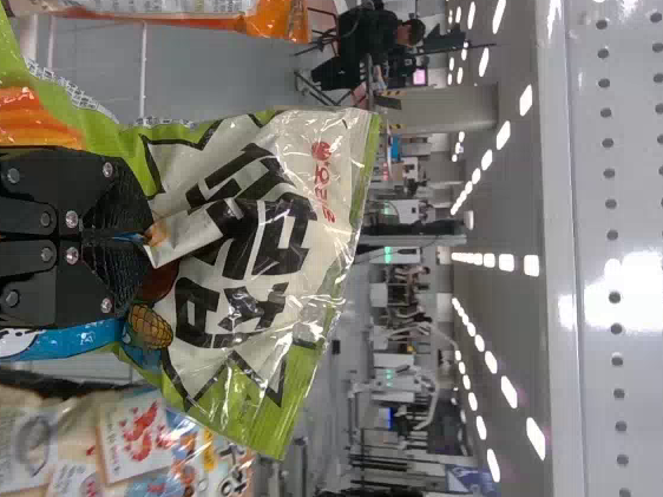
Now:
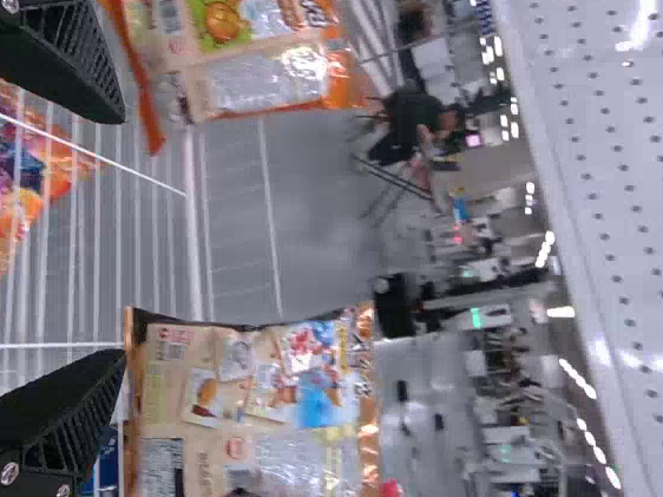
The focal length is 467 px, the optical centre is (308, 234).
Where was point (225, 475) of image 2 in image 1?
out of view
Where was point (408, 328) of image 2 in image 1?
hidden
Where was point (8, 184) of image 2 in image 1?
out of view
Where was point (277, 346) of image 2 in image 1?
[103, 430]
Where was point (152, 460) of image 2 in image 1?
out of view
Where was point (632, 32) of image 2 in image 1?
out of view
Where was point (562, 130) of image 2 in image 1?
[590, 151]
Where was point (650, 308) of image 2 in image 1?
[651, 439]
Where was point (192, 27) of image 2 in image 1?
out of view
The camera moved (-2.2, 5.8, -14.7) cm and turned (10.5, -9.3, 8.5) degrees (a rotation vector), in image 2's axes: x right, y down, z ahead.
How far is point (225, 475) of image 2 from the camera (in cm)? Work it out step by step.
In image 1: out of view, so can't triangulate
Depth by eye ~ 33.6 cm
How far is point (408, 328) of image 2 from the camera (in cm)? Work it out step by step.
In image 1: hidden, so can't triangulate
Depth by eye ~ 403.9 cm
